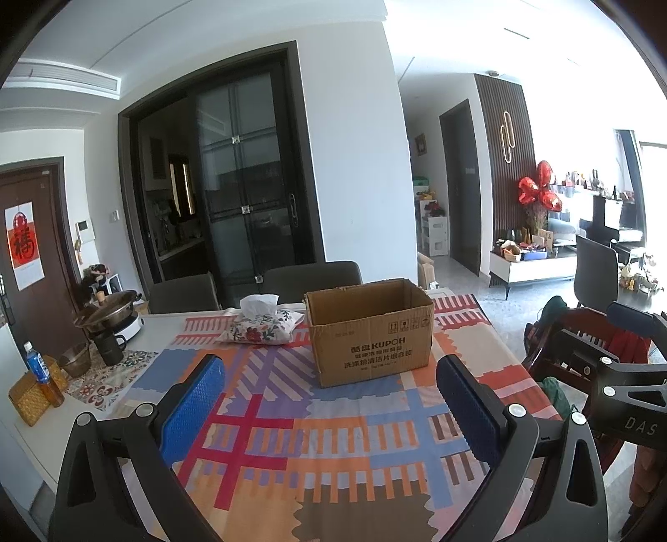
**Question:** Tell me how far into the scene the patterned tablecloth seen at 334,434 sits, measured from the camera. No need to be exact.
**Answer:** 0.4 m.

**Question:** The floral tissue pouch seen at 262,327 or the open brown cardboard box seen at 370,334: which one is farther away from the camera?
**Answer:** The floral tissue pouch.

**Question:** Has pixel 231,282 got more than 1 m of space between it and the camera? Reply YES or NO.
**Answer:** YES.

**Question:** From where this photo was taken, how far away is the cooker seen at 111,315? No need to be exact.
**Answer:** 0.6 m.

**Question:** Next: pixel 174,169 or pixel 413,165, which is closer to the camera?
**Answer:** Pixel 174,169.

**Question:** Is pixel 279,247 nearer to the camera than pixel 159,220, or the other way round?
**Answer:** Pixel 279,247.

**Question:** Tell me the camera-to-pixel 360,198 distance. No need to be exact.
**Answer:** 1.5 m.

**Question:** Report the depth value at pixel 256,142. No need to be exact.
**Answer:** 1.5 m.

